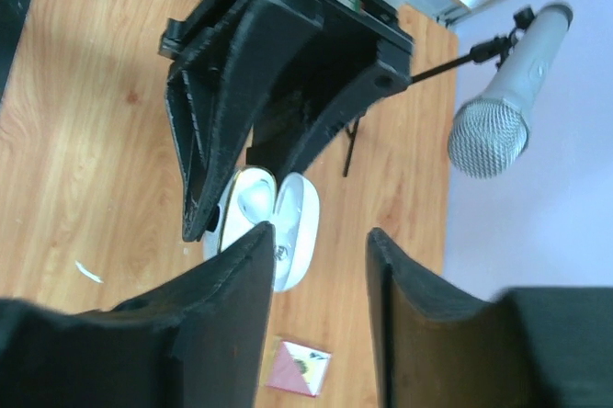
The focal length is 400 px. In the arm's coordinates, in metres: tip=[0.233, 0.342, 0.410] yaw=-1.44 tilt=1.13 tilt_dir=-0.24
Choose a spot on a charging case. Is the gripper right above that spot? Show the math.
Charging case: at (254, 203)
Where the gripper would land: (284, 233)
Offset right in the image ≈ -0.011 m
Offset up in the image ≈ 0.013 m
Image right, in the arm's axes = (cos(yaw), sin(yaw)) = (cos(-1.44), sin(-1.44)) = (0.130, -0.991)
Image up, in the arm's axes = (-sin(yaw), cos(yaw)) = (0.991, 0.130)
Move = offset right × image right + offset up × image up = -0.011 × (0.130, -0.991) + 0.013 × (0.991, 0.130) = (0.011, 0.013) m
Goal = tip + move = (0.233, 0.342) + (0.011, 0.013) = (0.244, 0.355) m
Length of the move = √(0.011² + 0.013²) = 0.017 m
Lined up (within 0.02 m)? 0.017 < 0.02, so yes
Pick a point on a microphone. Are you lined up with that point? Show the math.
Microphone: at (492, 122)
Where the gripper would land: (284, 233)
Offset right in the image ≈ 0.128 m
Offset up in the image ≈ 0.066 m
Image right, in the arm's axes = (cos(yaw), sin(yaw)) = (cos(-1.44), sin(-1.44)) = (0.130, -0.991)
Image up, in the arm's axes = (-sin(yaw), cos(yaw)) = (0.991, 0.130)
Move = offset right × image right + offset up × image up = 0.128 × (0.130, -0.991) + 0.066 × (0.991, 0.130) = (0.082, -0.118) m
Goal = tip + move = (0.233, 0.342) + (0.082, -0.118) = (0.315, 0.224) m
Length of the move = √(0.082² + (-0.118)²) = 0.144 m
Lined up (within 0.02 m)? 0.144 ≥ 0.02, so no
